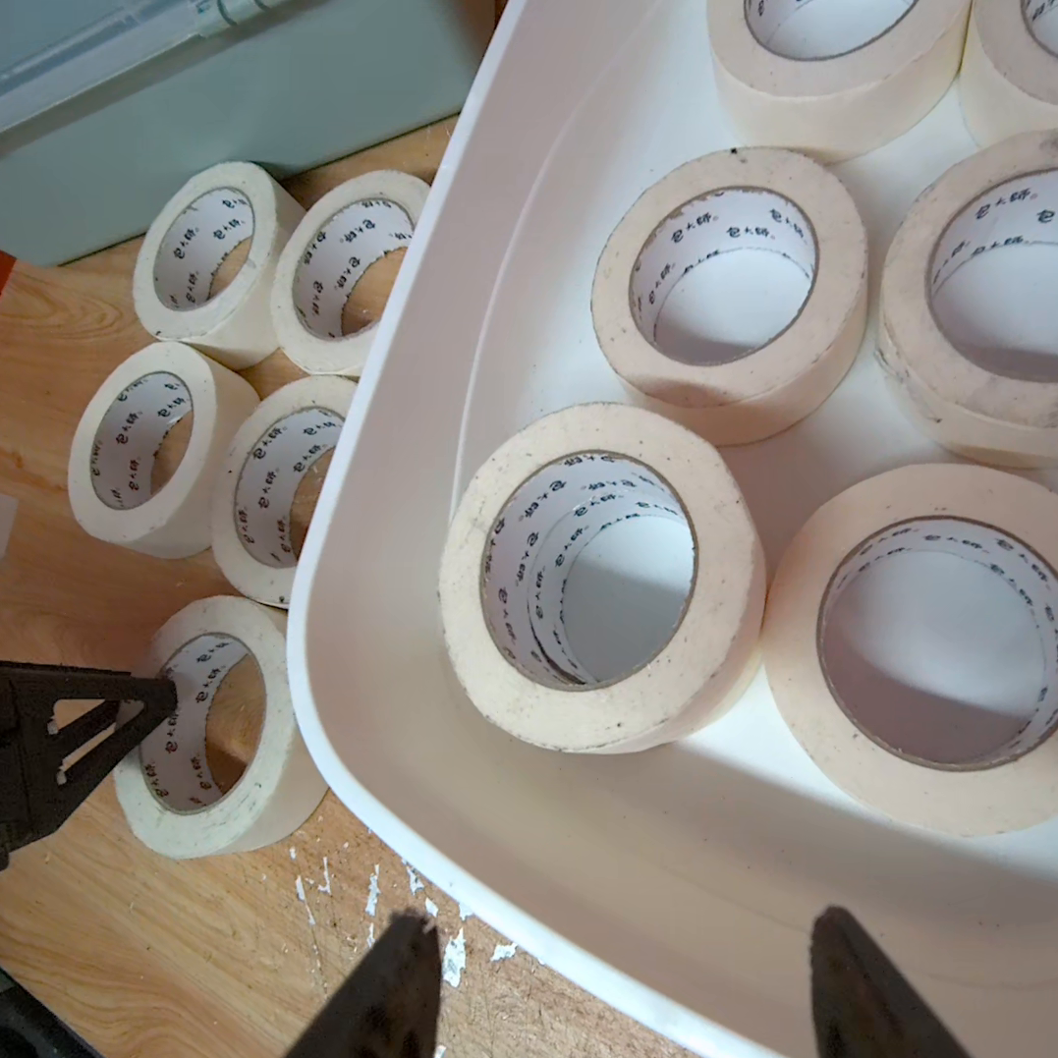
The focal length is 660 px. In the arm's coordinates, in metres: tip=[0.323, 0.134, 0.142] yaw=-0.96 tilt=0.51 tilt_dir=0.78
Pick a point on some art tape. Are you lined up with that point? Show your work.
Art tape: at (960, 798)
Where the gripper would land: (662, 745)
Offset right in the image ≈ 0.077 m
Offset up in the image ≈ 0.001 m
Image right, in the arm's axes = (cos(yaw), sin(yaw)) = (cos(-0.96), sin(-0.96)) = (0.574, -0.819)
Image up, in the arm's axes = (-sin(yaw), cos(yaw)) = (0.819, 0.574)
Move = offset right × image right + offset up × image up = 0.077 × (0.574, -0.819) + 0.001 × (0.819, 0.574) = (0.045, -0.062) m
Target = tip + move = (0.323, 0.134) + (0.045, -0.062) = (0.368, 0.072) m
Length of the move = √(0.045² + (-0.062)²) = 0.077 m
Lined up (within 0.02 m)? 0.077 ≥ 0.02, so no
